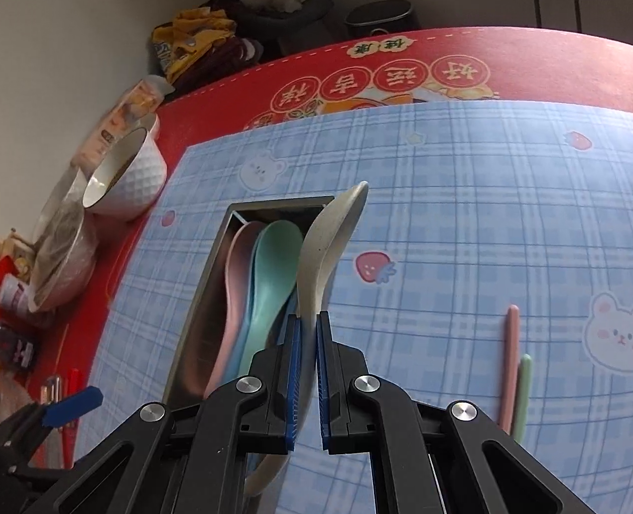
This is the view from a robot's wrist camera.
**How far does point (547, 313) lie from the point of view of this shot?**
15.1 cm

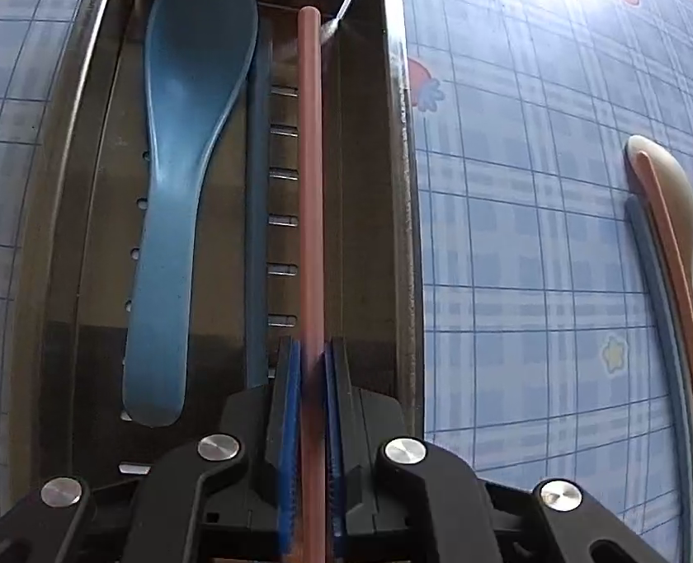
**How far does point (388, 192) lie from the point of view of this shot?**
13.2 cm

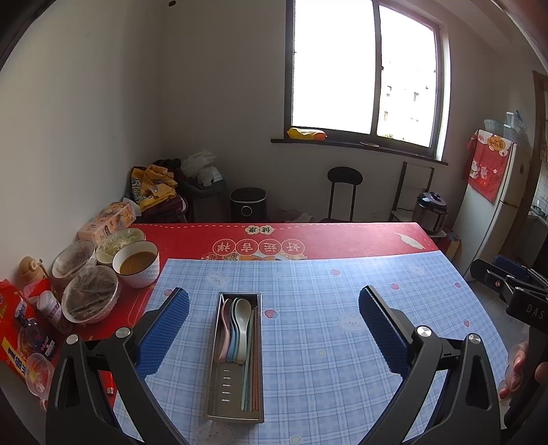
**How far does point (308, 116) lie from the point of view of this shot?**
134.1 cm

